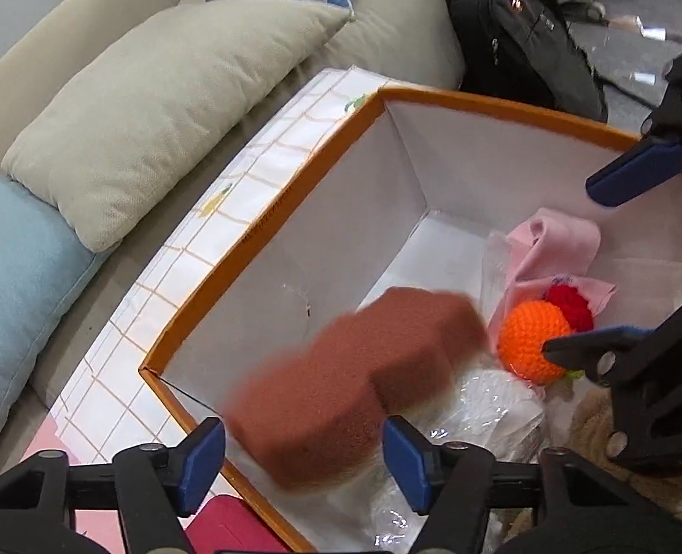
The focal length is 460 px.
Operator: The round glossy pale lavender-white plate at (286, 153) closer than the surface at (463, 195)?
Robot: not in frame
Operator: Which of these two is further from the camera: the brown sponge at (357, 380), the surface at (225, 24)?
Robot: the surface at (225, 24)
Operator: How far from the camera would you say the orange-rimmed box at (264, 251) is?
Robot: 9.5 inches
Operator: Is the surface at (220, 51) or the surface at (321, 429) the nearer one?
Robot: the surface at (321, 429)
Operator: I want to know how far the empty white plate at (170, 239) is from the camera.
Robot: can't see any empty white plate
